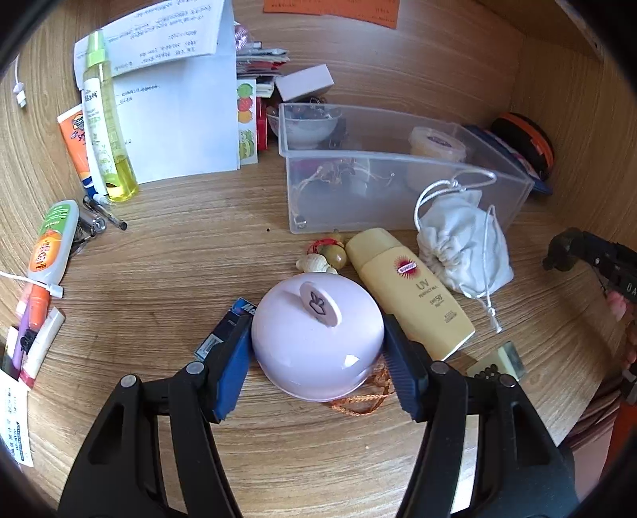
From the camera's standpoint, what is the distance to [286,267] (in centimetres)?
17.3

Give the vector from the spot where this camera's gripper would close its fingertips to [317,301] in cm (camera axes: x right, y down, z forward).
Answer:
(0.0, -1.8, -3.9)

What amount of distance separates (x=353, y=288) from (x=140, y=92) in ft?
0.975

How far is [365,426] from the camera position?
0.103m

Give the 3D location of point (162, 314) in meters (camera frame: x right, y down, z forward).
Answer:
(-0.103, 0.038, 0.136)

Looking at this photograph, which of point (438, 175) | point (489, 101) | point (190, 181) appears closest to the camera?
point (438, 175)

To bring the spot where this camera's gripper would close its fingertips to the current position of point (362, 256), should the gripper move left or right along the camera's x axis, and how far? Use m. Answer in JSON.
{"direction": "right", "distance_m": 0.029}

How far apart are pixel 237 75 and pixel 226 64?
1.16 inches

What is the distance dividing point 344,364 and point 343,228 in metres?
0.134

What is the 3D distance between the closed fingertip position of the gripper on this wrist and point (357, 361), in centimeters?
4.7

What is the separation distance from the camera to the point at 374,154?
0.487 feet

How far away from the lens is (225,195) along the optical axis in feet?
0.756

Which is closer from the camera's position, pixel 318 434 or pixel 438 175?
pixel 318 434

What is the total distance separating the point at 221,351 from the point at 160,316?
8.5cm

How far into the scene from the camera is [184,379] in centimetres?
6.4

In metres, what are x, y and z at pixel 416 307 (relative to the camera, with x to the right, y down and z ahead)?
(0.055, 0.028, 0.127)

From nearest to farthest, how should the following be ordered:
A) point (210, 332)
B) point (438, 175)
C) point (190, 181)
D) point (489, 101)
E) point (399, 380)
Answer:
1. point (399, 380)
2. point (210, 332)
3. point (438, 175)
4. point (190, 181)
5. point (489, 101)

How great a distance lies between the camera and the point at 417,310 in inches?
4.96

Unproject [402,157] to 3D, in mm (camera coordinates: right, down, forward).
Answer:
(58, -68, 151)

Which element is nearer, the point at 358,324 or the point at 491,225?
the point at 358,324

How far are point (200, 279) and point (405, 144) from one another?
0.979ft

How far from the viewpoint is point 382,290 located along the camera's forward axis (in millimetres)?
141

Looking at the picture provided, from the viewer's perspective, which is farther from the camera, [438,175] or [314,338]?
[438,175]

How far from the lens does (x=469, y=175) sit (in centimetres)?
16.8

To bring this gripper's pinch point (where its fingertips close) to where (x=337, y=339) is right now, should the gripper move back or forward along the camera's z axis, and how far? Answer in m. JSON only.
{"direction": "back", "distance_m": 0.043}

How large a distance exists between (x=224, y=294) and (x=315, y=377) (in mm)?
95

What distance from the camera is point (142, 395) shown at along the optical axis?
0.185 feet
